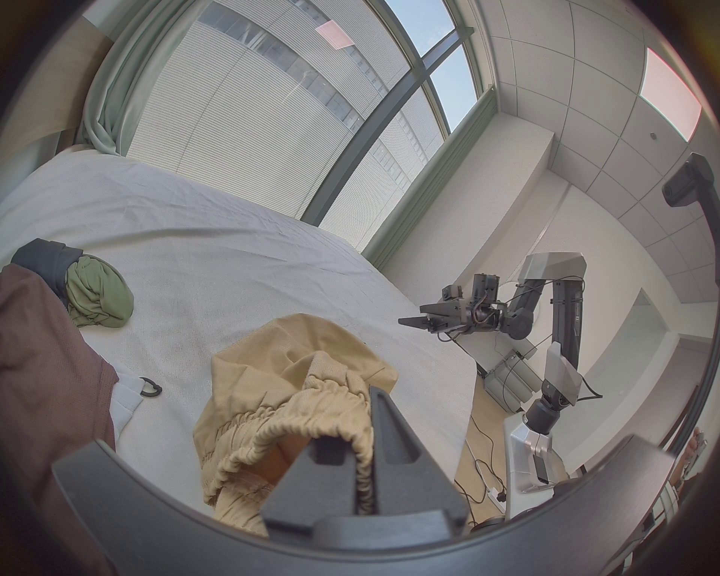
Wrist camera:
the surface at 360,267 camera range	119.9cm
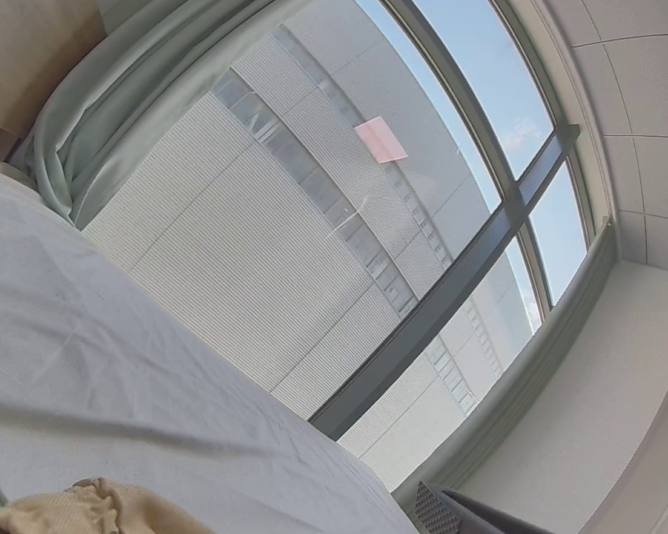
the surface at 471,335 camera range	170.2cm
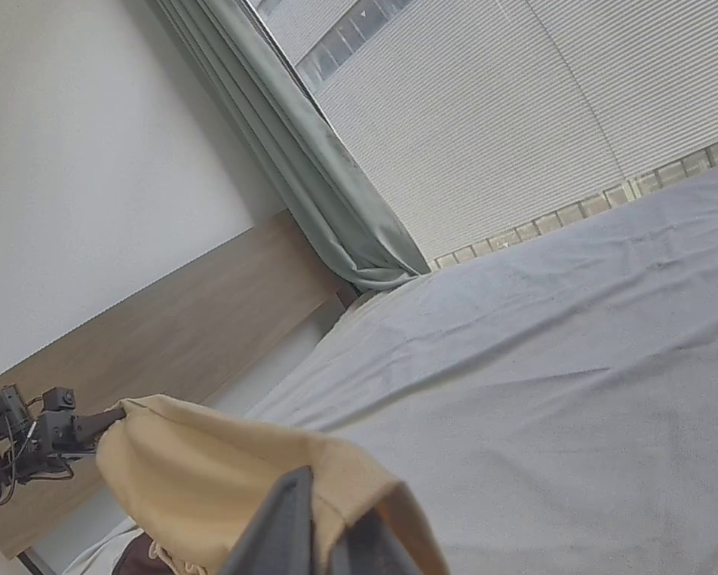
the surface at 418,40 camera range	117.8cm
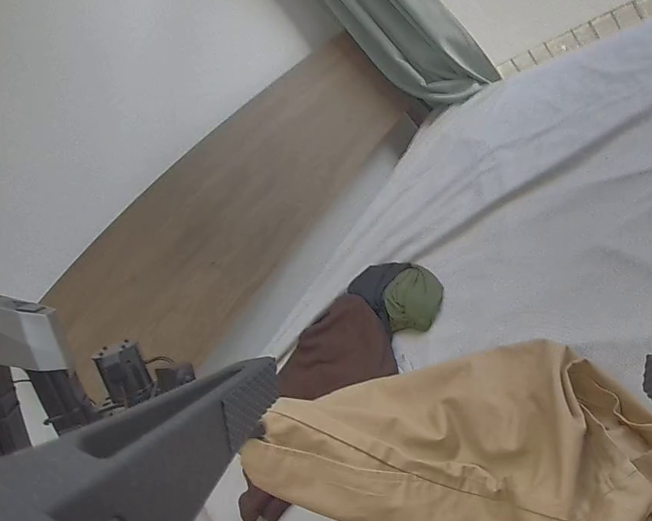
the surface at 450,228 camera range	77.1cm
